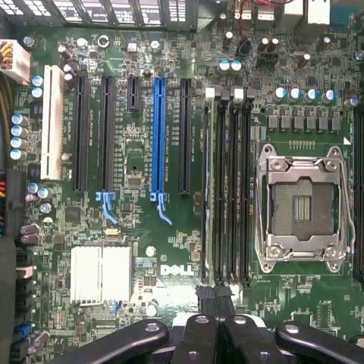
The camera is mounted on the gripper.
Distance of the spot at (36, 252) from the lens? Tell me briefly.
About 23.8 centimeters from the camera.
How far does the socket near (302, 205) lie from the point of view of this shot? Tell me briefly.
Around 23.5 centimeters.
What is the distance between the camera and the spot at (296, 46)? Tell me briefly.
Somewhere near 24.2 centimeters.
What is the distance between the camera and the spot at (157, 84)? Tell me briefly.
It's about 23.3 centimeters away.
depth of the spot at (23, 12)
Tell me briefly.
Roughly 22.8 centimeters.
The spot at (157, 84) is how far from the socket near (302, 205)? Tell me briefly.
Around 14.9 centimeters, point to point.
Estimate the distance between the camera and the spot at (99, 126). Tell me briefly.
I'd estimate 23.8 centimeters.
